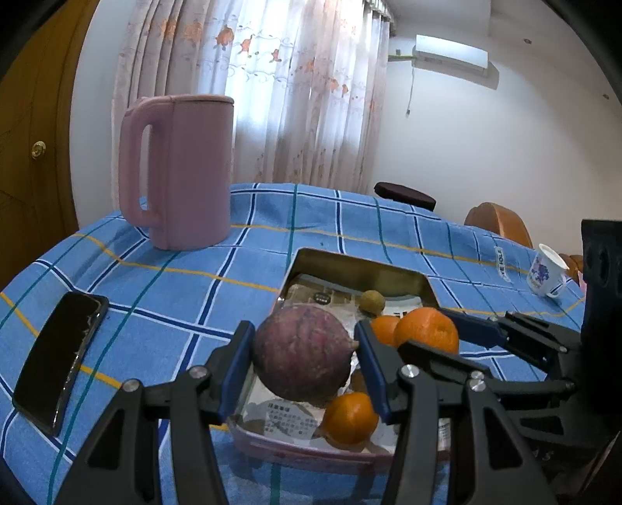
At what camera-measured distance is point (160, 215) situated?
0.27 m

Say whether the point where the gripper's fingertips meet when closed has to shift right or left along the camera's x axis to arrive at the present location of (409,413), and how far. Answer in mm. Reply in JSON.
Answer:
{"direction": "right", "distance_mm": 32}

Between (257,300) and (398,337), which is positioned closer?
(398,337)

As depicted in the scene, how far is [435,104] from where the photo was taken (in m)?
1.79

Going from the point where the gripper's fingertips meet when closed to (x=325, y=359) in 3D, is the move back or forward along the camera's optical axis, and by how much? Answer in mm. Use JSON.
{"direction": "back", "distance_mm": 37}

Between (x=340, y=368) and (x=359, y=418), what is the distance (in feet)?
0.17

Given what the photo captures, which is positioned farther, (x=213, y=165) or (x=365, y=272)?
(x=213, y=165)

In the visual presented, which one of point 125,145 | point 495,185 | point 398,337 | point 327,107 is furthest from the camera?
point 495,185

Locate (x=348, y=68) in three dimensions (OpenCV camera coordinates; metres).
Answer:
(0.356, -1.574, 1.385)

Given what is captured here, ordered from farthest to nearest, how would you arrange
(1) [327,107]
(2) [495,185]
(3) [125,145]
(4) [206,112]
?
(2) [495,185] > (1) [327,107] > (4) [206,112] > (3) [125,145]

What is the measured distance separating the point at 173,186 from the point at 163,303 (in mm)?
152

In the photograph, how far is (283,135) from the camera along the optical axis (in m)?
1.25

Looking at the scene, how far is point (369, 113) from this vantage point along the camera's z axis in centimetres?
191.2

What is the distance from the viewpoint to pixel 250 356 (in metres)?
0.10

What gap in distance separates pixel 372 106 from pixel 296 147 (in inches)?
50.18

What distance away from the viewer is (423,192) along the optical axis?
2268 mm

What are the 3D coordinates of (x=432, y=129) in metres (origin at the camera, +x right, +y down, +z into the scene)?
(1.348, -1.434, 1.940)

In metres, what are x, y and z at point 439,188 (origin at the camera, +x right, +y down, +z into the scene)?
(1.451, -0.829, 2.159)

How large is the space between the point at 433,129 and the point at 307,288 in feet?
8.53

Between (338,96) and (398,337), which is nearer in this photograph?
(398,337)

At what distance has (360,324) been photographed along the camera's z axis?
0.368 ft

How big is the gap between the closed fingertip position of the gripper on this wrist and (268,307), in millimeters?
108

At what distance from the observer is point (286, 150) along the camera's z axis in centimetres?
130.0

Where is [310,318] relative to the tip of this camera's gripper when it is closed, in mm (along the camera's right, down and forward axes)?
(3, -12, -29)

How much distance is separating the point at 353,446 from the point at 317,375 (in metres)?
0.08

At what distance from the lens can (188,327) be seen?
0.621 feet

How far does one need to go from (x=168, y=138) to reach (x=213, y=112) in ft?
0.21
